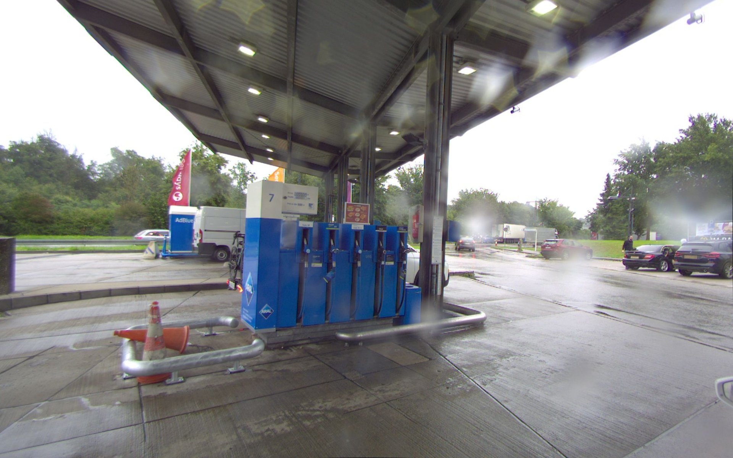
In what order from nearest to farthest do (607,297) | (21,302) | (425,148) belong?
(425,148) < (21,302) < (607,297)

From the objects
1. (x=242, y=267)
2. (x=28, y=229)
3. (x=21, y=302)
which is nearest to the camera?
(x=242, y=267)

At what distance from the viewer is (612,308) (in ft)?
25.3

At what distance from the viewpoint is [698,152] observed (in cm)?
4128

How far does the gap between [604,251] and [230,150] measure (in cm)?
3225

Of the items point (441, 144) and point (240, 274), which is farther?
point (441, 144)

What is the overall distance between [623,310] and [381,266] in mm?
5377

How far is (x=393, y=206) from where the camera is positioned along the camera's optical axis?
60.2 metres

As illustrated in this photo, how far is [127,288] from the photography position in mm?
8170

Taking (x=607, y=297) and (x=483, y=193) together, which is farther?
(x=483, y=193)

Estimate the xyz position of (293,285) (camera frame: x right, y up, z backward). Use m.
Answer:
(-0.98, -0.66, -4.85)

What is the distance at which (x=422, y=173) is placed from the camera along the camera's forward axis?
6.46m

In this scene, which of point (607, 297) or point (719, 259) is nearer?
point (607, 297)

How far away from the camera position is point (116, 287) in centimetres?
811

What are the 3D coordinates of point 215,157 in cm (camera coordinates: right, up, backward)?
(-1745, 815, -4274)

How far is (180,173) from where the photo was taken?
1027 inches

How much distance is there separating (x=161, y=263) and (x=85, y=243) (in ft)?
38.1

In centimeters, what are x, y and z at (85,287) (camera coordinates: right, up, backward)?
(-585, -110, -776)

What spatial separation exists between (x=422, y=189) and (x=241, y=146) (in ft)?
53.9

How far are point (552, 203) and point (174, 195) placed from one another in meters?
72.7

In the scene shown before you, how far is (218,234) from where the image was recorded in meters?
17.1

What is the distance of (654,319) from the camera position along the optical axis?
6.82m

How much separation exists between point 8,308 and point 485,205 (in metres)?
73.5
